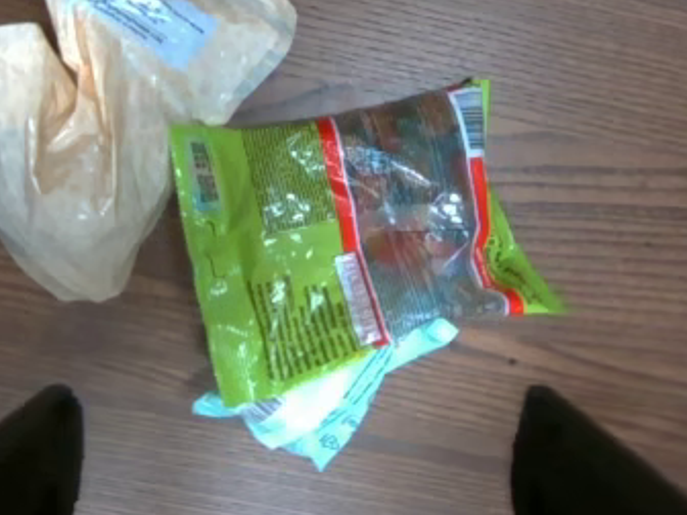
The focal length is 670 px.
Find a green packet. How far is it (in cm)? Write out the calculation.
Position in the image: (348, 248)
Opposite edges: (195, 269), (495, 199)
Apparent size = √((495 − 195)² + (269 − 199)²) = 308 px
Real size ≈ 16.4 cm
Distance = focal length × real size / apparent size = 670 × 16.4 / 308 = 35.7 cm
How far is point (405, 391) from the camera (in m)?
0.386
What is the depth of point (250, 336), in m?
0.328
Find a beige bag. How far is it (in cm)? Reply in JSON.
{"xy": [174, 25], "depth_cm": 31.5}
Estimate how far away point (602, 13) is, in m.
0.379
